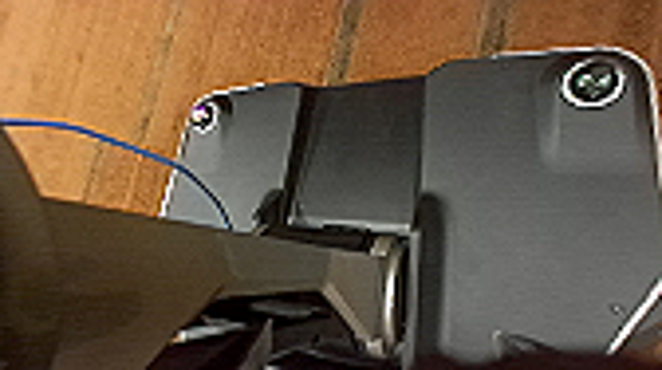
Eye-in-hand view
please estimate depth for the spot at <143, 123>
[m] 1.07 m
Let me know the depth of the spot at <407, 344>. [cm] 34 cm
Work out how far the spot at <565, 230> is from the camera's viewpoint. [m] 0.36 m
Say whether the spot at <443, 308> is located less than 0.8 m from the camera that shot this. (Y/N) Y
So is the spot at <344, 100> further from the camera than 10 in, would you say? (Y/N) Y
